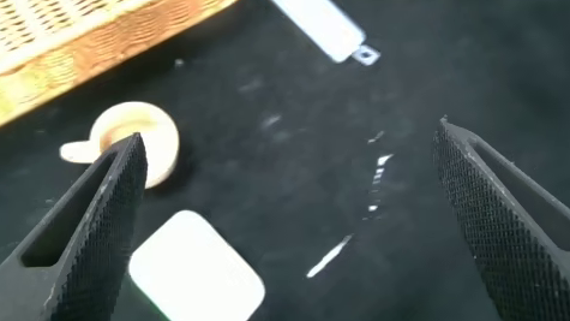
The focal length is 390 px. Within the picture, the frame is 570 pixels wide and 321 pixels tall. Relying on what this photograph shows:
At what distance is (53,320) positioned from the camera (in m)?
0.064

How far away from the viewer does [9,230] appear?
9.65 inches

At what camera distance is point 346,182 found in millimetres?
330

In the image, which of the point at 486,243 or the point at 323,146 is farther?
the point at 323,146

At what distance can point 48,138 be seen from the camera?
0.871ft

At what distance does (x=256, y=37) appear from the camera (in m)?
0.336

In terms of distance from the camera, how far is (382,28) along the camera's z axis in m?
0.381

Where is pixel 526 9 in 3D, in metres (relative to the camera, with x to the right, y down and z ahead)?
(0.270, -0.170, 0.449)

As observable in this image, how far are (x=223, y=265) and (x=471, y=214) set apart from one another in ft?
0.651

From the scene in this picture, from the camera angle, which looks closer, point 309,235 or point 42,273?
point 42,273

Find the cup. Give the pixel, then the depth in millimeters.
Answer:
(160,143), 268 millimeters

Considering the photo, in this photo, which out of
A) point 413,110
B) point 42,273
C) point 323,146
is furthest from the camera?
point 413,110

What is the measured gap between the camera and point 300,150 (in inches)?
12.76

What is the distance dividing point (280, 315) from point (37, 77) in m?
0.234

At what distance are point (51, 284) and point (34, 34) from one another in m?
0.273

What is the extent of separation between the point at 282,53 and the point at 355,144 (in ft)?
0.336

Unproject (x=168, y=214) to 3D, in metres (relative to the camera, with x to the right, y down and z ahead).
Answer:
(-0.085, 0.039, 0.278)

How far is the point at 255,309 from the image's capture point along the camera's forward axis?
0.283m
